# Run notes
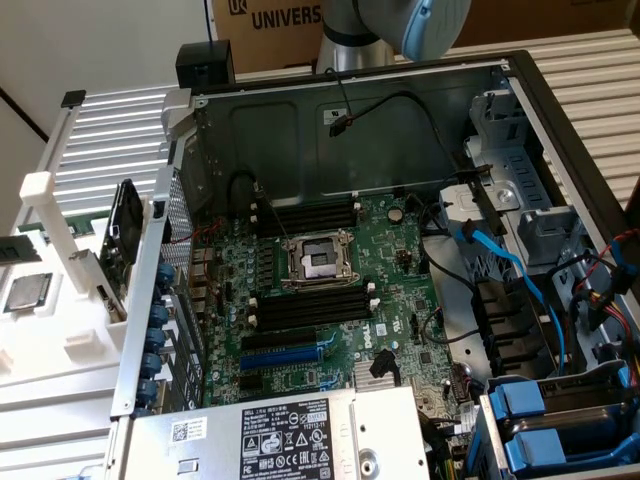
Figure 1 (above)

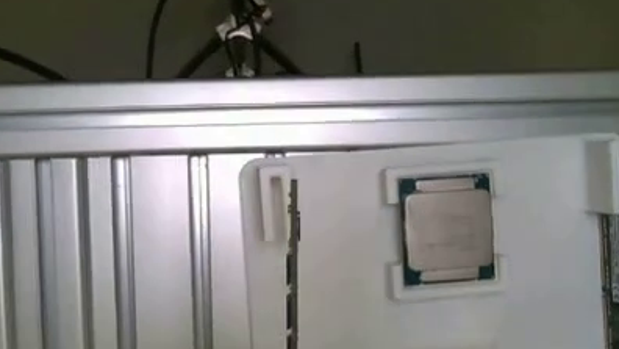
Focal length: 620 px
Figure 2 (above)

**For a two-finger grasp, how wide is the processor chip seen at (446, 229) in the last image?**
Edge to edge, the processor chip seen at (446, 229) in the last image spans 4.5 cm.

